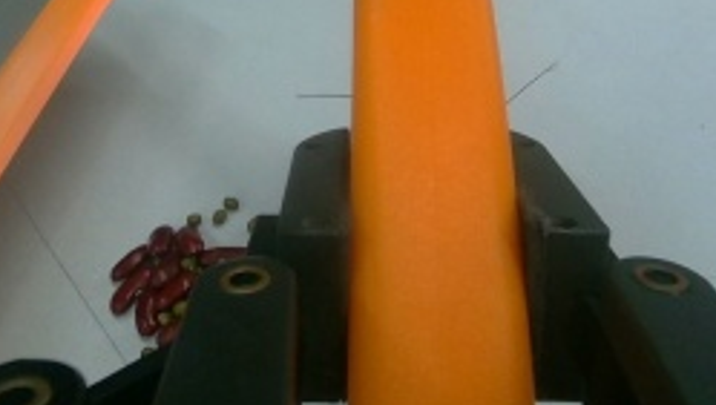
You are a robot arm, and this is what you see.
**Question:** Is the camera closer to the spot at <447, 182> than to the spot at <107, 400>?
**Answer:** no

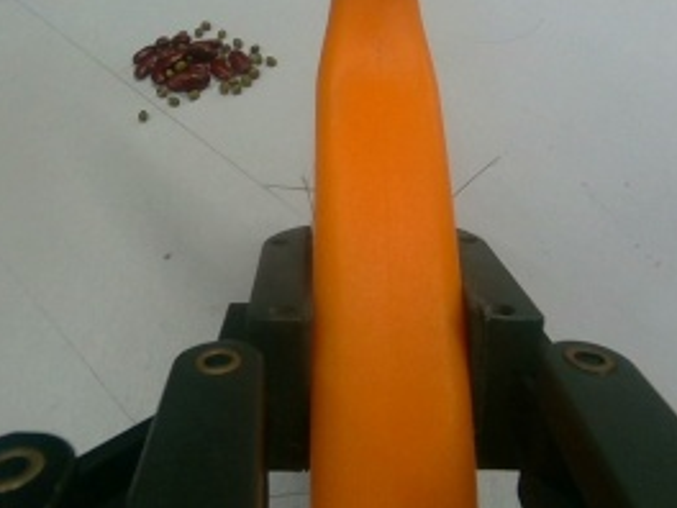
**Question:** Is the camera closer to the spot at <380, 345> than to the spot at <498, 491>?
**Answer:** yes

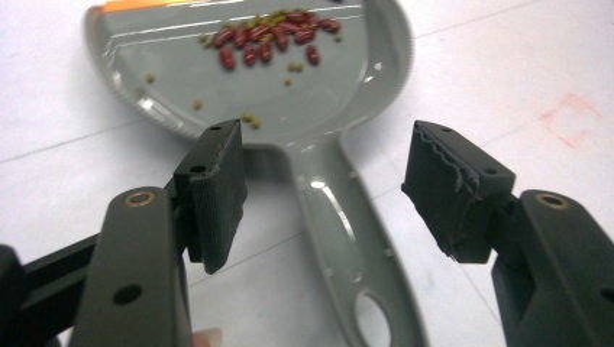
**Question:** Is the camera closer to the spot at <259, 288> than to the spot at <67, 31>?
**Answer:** yes

